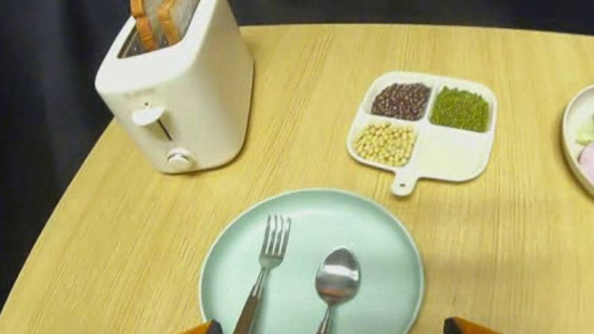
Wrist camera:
**Question:** Suppose the white divided tray @ (449, 152) gets bumped leftward in the photo. Does that move it toward the centre?
**Answer:** yes

**Question:** Which way should the gripper drift, right or left, to bump into the white divided tray @ (449, 152)?
**Answer:** right

